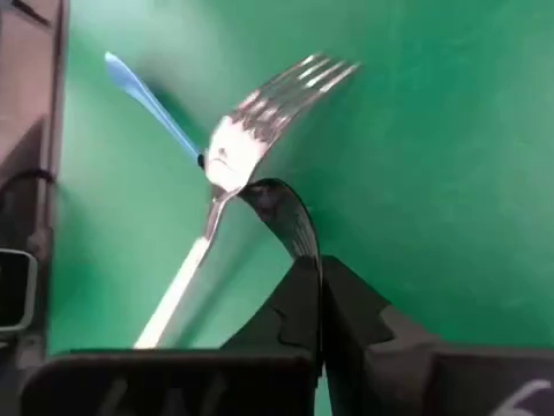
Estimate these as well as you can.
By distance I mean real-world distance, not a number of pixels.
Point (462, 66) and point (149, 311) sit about 5.7 in from each other.
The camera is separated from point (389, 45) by 4.9 in.
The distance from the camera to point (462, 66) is 4.3 in.
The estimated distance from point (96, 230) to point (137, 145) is 1.9 in.
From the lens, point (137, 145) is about 7.3 in away.
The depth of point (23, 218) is 9.0 in.
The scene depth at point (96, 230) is 7.4 in.
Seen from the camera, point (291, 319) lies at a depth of 2.7 in.
